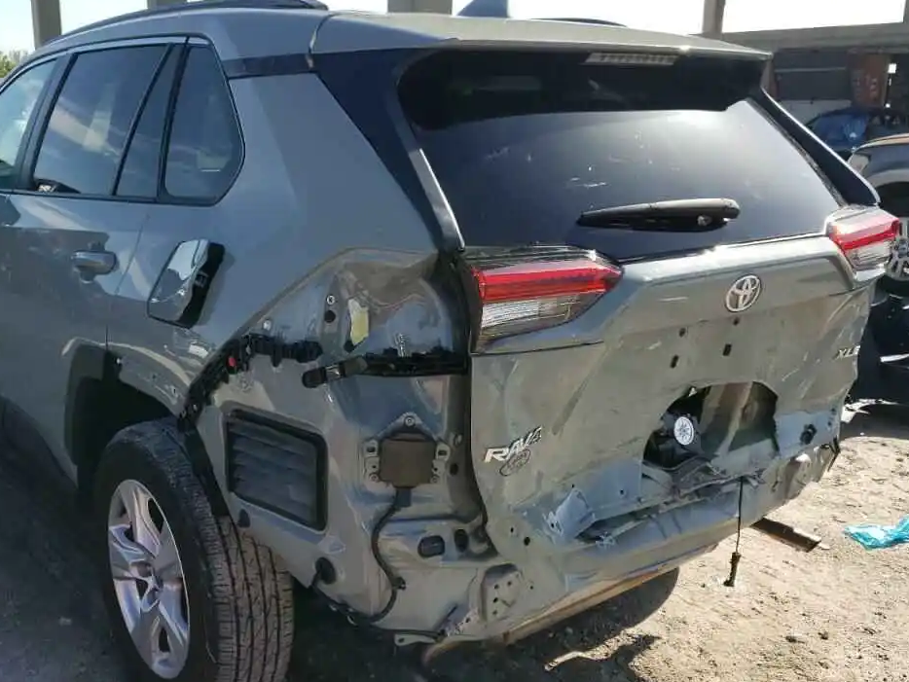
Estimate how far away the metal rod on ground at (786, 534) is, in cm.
312.1
